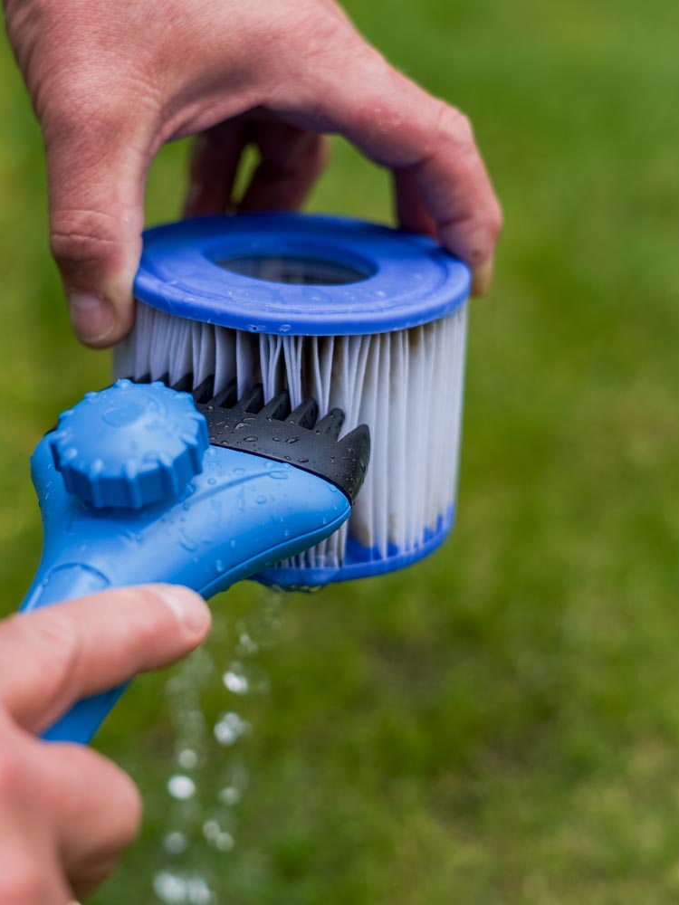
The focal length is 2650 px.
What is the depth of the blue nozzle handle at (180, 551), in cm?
67.8
